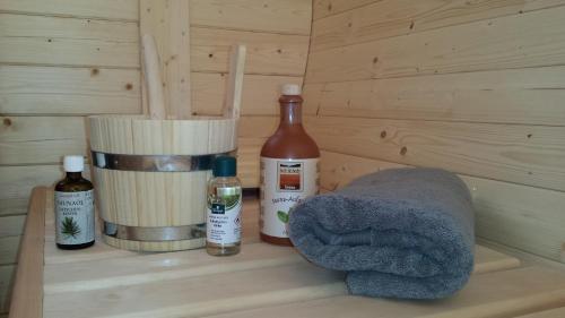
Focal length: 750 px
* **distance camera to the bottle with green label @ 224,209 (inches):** 46.4
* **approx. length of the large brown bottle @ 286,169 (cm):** 26.9
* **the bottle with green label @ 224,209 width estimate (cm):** 5.2
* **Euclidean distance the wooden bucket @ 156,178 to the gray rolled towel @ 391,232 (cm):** 38.2
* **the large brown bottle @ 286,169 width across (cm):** 9.8
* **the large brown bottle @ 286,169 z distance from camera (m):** 1.252
